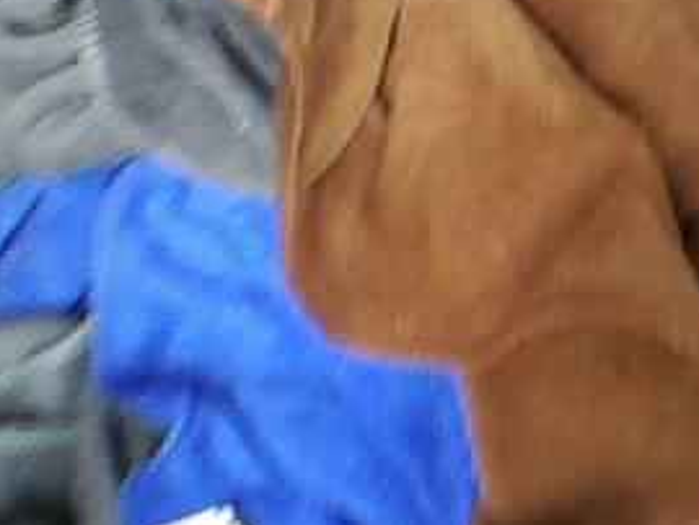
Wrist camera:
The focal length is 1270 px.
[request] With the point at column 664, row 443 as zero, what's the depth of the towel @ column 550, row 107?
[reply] Approximately 41 mm
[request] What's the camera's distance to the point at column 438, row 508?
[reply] Approximately 331 mm
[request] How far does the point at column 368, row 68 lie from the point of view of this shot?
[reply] Approximately 309 mm
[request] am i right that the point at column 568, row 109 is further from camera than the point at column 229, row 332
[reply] No
